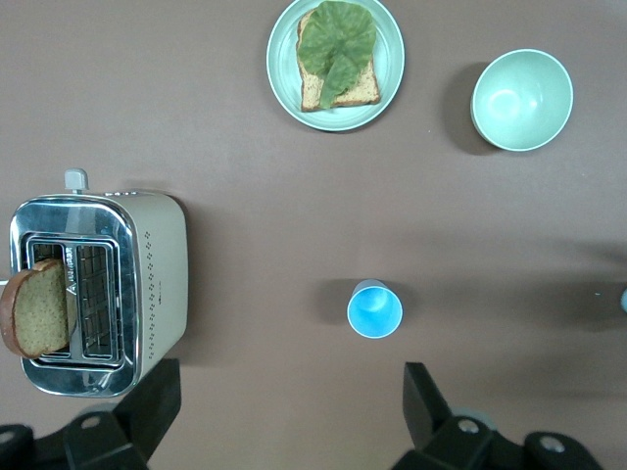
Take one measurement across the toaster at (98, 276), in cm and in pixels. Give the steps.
True size ≈ 25.5 cm
Endpoints: (98, 194), (98, 397)
Apparent size = 397 - 194 = 203 px
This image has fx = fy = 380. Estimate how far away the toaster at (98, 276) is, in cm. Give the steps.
Depth = focal length × true size / apparent size = 380 × 25.5 / 203 = 47.7 cm
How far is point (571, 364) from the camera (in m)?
0.622
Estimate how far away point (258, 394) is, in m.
0.650
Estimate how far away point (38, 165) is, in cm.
60.3
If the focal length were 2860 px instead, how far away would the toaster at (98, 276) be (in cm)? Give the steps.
Depth = focal length × true size / apparent size = 2860 × 25.5 / 203 = 359.3 cm
